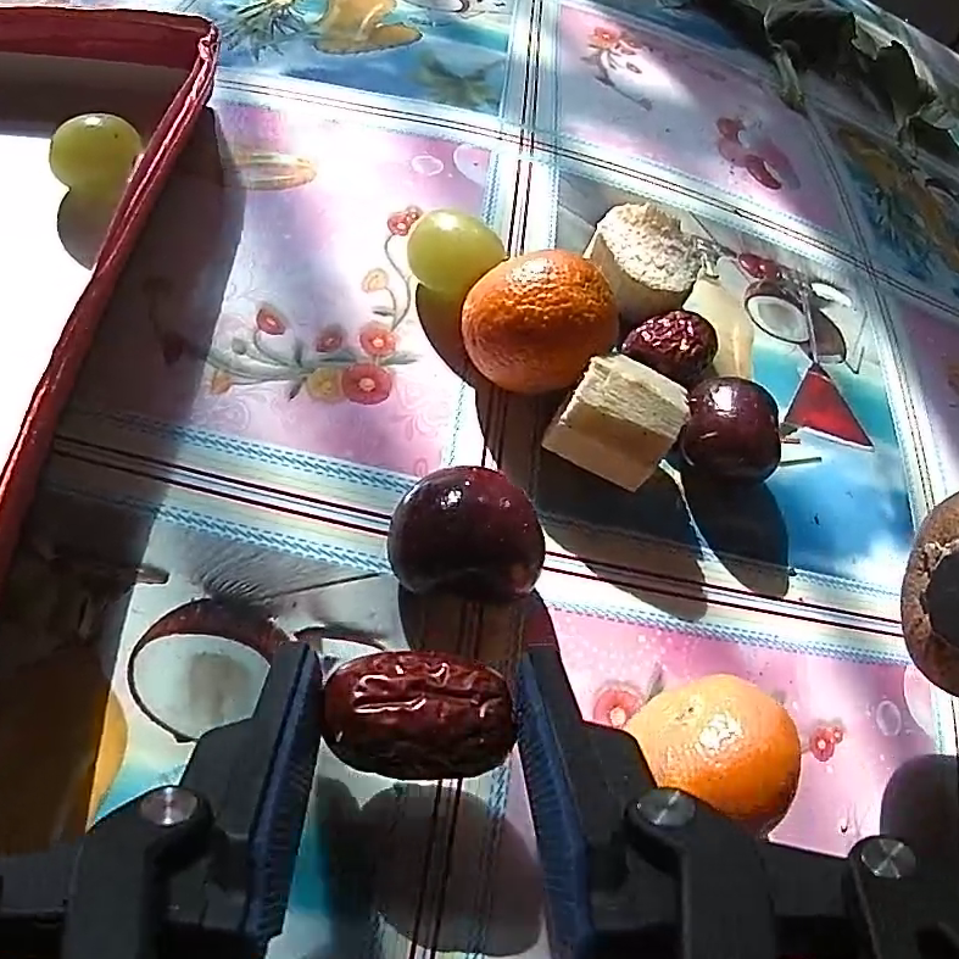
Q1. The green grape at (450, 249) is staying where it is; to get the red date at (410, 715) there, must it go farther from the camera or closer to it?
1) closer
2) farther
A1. 2

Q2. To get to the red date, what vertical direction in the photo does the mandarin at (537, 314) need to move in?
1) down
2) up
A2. 1

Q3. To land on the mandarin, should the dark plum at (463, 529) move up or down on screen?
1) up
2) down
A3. 1

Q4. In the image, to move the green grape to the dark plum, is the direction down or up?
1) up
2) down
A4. 2

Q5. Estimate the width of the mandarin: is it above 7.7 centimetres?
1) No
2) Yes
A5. 1

